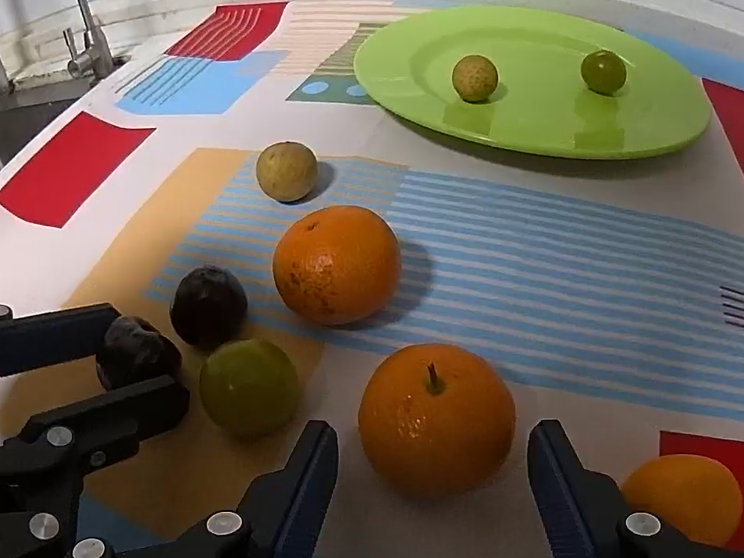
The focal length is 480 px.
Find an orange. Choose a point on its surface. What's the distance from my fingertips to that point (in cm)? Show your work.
Where the fingertips would meet: at (436, 435), depth: about 12.9 cm
Orange: at (436, 419), depth: about 10.7 cm
Forward = object depth - fingertip depth = 10.7 - 12.9 = -2.2 cm
Right of the fingertips: about 0.0 cm
Down from the fingertips: about -1.0 cm
Straight-line distance = sqrt(forward^2 + right^2 + down^2) = sqrt((-2.2)^2 + 0.0^2 + (-1.0)^2) = 2.4 cm
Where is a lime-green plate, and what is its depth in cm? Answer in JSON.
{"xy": [540, 109], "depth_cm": 24.7}
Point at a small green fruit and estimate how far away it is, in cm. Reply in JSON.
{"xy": [250, 384], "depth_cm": 12.4}
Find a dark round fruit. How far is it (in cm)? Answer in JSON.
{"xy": [211, 303], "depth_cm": 14.4}
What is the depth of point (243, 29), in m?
0.35
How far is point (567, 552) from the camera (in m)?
0.08
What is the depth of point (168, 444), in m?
0.13
